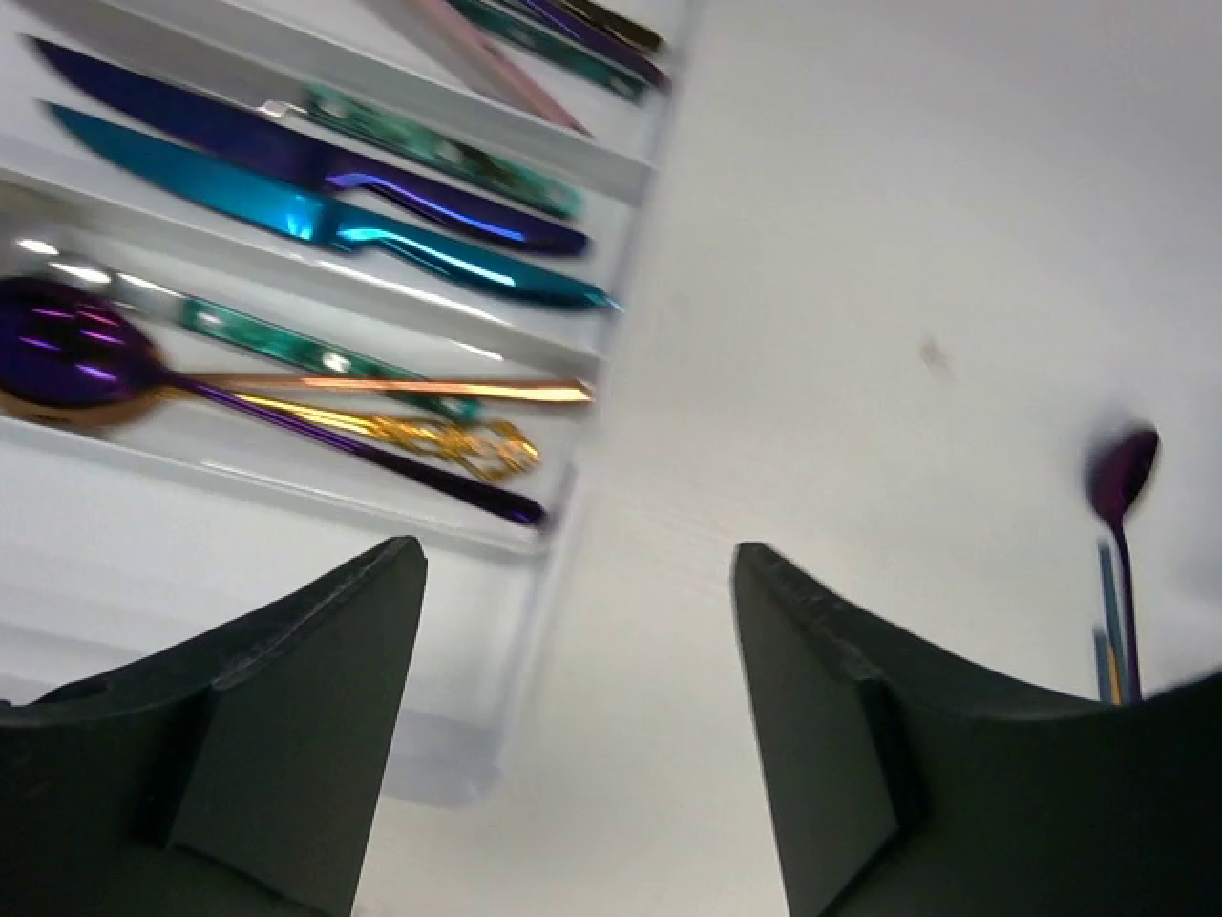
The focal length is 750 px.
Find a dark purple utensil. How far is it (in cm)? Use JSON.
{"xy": [79, 367], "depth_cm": 25.0}
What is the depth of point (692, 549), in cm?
32.9
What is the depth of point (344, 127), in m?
0.287
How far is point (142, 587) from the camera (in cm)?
27.6
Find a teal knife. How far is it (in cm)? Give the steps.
Location: (319, 220)
Edges: (78, 138), (582, 308)
Size in pixels = √((582 - 78)² + (308 - 138)²) = 532 px
Actual size ≈ 19.5 cm
Distance = focal length · actual size / size in pixels = 750 · 19.5 / 532 = 27.5 cm
